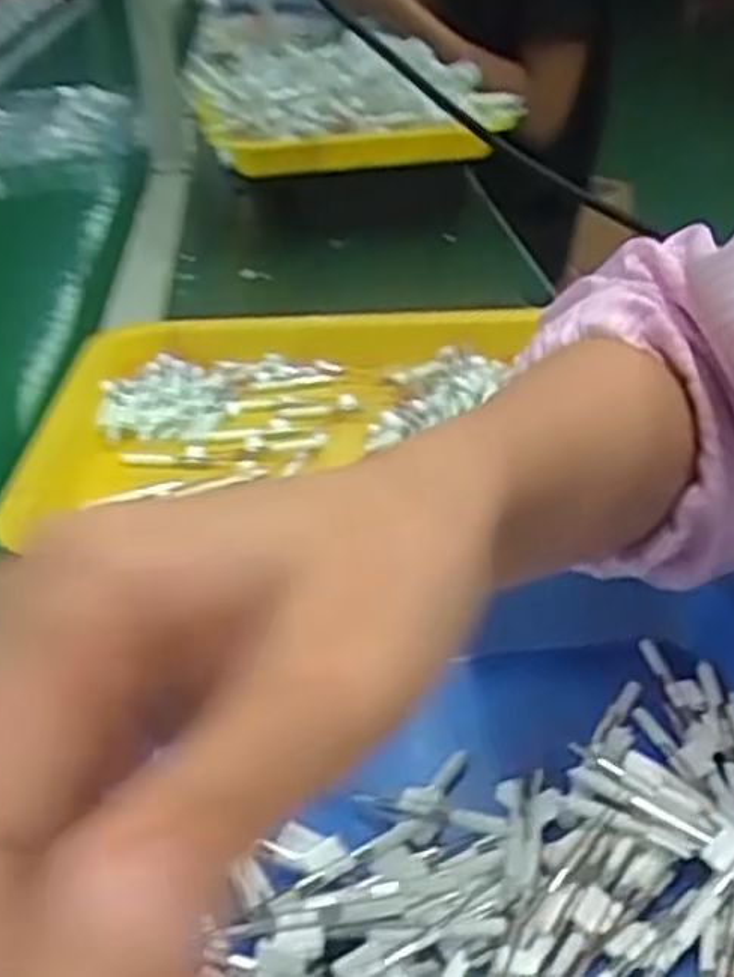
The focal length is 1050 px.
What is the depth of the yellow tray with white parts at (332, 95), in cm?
95.9
